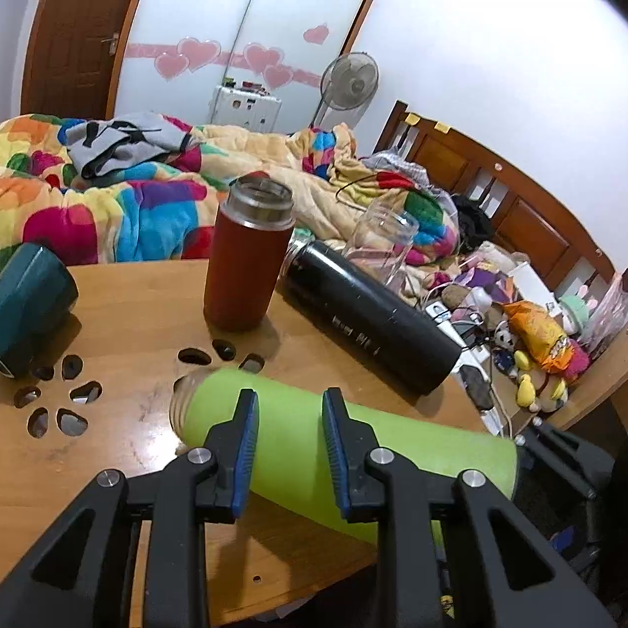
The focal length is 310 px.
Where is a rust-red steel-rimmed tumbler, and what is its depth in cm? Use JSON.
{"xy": [243, 259], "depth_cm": 22.3}
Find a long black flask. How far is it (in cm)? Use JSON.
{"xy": [366, 323], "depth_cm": 28.7}
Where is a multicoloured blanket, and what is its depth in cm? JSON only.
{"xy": [94, 208], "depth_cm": 39.8}
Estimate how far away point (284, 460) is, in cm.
12.5
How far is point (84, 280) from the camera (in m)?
0.26
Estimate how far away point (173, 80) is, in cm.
142.2
